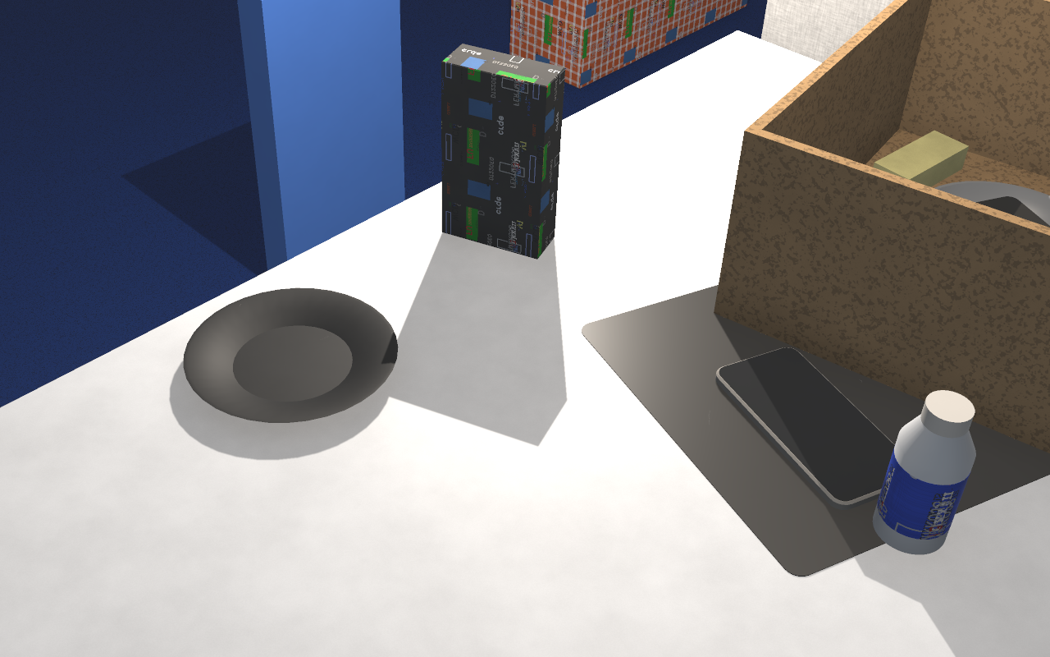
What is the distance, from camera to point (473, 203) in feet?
3.479

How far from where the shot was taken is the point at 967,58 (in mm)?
1190

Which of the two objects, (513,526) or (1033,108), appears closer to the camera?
(513,526)

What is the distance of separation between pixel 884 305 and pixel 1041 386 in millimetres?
122

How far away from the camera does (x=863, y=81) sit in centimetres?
109.1

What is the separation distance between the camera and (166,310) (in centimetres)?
222.4

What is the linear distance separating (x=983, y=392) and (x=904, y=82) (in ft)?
1.389

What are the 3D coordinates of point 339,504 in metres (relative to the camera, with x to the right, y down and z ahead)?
(-0.126, 0.119, 0.834)

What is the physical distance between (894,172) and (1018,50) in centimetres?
16.6

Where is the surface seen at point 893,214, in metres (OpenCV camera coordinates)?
(0.261, -0.081, 0.875)

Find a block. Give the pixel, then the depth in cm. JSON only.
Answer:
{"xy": [926, 159], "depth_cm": 117.0}

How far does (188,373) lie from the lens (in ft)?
2.987

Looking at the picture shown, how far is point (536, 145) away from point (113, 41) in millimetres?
2369

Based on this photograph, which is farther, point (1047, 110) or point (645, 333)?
point (1047, 110)

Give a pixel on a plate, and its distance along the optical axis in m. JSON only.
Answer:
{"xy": [290, 355], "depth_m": 0.948}

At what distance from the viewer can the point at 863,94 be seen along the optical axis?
1.106 meters

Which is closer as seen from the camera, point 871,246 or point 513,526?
point 513,526

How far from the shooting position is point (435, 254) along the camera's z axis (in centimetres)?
106.7

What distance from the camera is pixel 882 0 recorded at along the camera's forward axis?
139.1 centimetres
